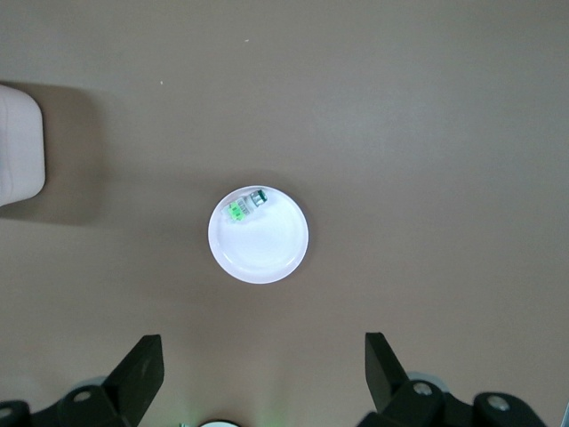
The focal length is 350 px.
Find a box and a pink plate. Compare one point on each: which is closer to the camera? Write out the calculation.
Box: at (18, 142), depth ≈ 56.3 cm
Pink plate: at (262, 253), depth ≈ 65.2 cm
Depths: 56.3 < 65.2
Closer: box
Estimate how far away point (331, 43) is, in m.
0.577
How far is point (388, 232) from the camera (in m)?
0.632
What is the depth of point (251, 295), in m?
0.673
